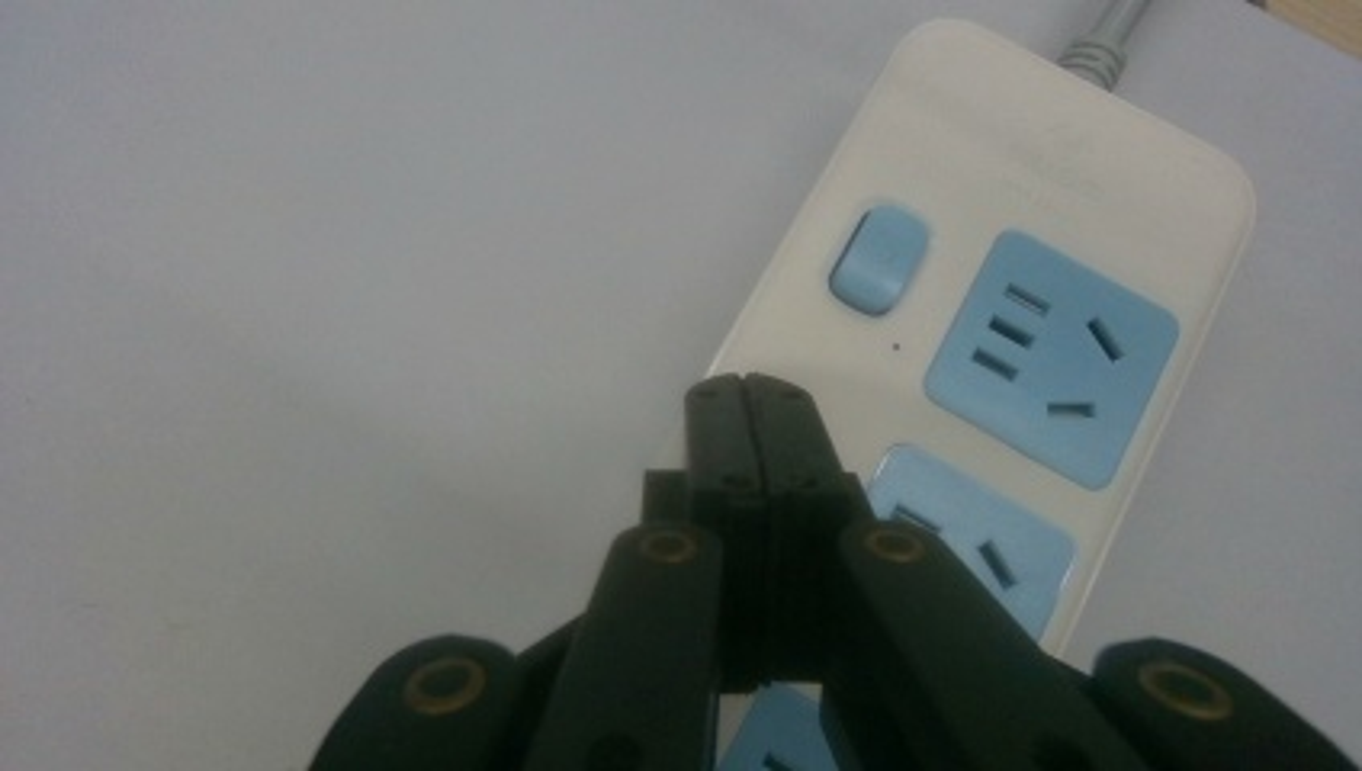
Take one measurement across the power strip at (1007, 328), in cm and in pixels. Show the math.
Physical size ~ 7.0 cm
Endpoints: (800, 210), (1165, 419)
Size in the image = sqrt((1165 - 800)**2 + (419 - 210)**2) = 421 px
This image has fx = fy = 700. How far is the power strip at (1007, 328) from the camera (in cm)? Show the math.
Depth = focal length * physical size / size in the image = 700 * 7.0 / 421 = 11.6 cm
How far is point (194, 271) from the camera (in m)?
0.14
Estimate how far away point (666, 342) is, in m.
0.15
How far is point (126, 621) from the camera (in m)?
0.13
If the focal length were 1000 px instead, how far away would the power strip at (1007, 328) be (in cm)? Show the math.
Depth = focal length * physical size / size in the image = 1000 * 7.0 / 421 = 16.6 cm
